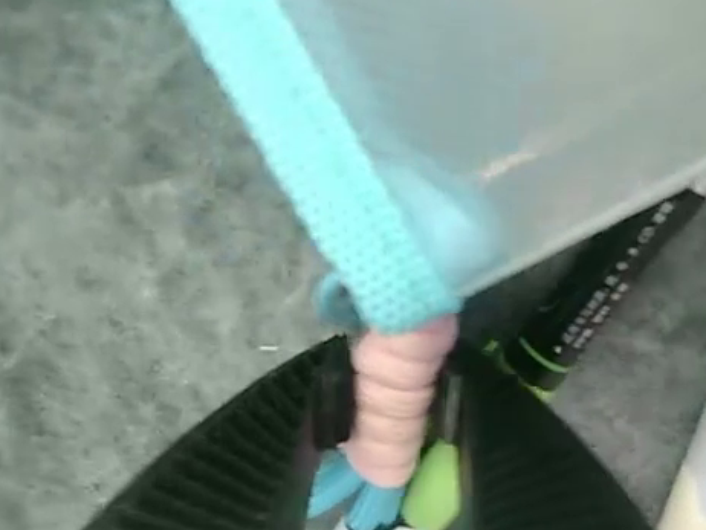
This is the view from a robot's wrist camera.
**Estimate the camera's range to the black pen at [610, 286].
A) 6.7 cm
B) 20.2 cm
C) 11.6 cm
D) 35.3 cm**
C) 11.6 cm

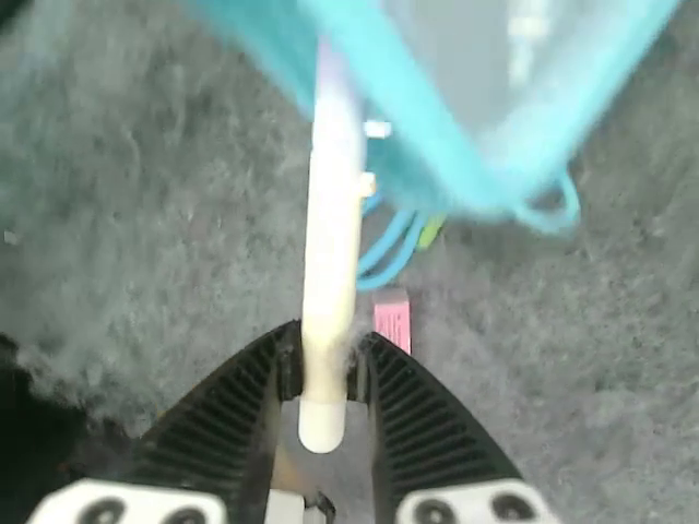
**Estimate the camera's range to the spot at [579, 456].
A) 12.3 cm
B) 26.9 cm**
B) 26.9 cm

